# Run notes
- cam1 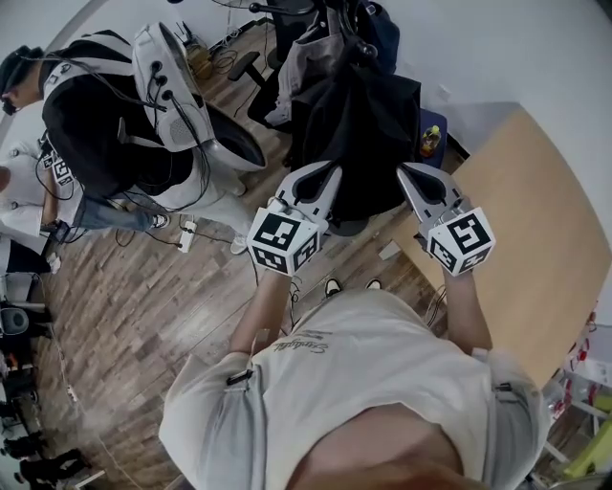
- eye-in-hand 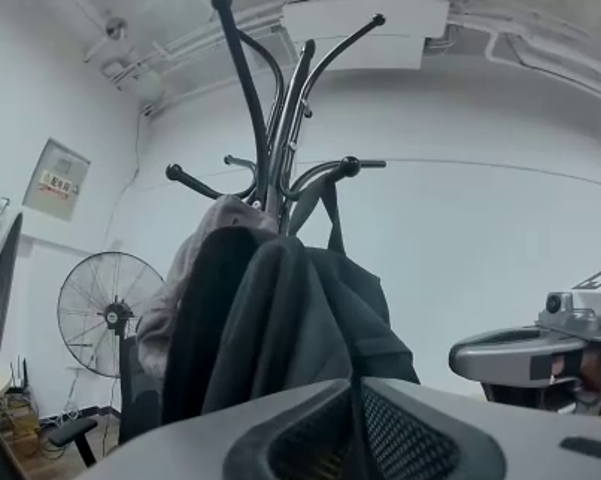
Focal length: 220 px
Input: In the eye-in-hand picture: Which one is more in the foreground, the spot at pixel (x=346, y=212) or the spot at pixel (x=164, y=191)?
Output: Depth-wise, of the spot at pixel (x=346, y=212) and the spot at pixel (x=164, y=191), the nearer is the spot at pixel (x=346, y=212).
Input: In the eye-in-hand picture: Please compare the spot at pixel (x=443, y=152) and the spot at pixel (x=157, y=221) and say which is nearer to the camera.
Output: Out of the spot at pixel (x=443, y=152) and the spot at pixel (x=157, y=221), closest to the camera is the spot at pixel (x=443, y=152).
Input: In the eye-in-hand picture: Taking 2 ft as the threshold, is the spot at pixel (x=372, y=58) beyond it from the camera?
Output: Yep
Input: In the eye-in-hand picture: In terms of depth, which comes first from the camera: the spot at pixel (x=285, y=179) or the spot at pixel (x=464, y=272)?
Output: Out of the spot at pixel (x=285, y=179) and the spot at pixel (x=464, y=272), closest to the camera is the spot at pixel (x=285, y=179).
